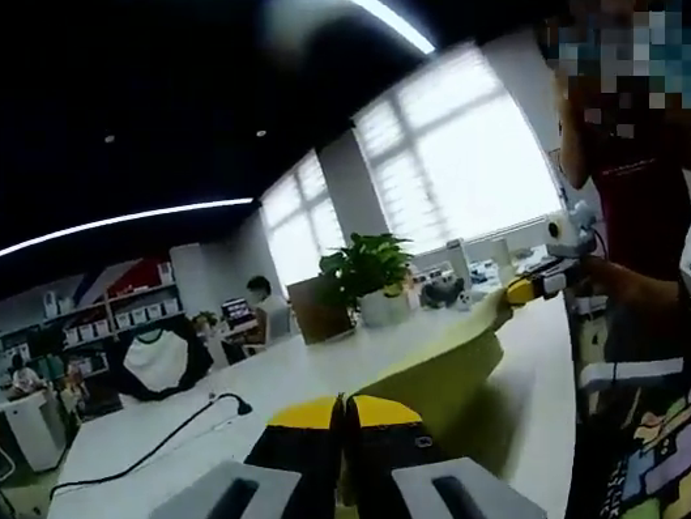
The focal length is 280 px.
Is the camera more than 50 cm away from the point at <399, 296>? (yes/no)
Yes.

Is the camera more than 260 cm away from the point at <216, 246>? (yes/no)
Yes.

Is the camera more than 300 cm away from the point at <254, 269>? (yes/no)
Yes.

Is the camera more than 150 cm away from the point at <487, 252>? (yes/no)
Yes.

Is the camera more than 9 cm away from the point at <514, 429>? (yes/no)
Yes.

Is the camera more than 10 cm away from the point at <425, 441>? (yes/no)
No.

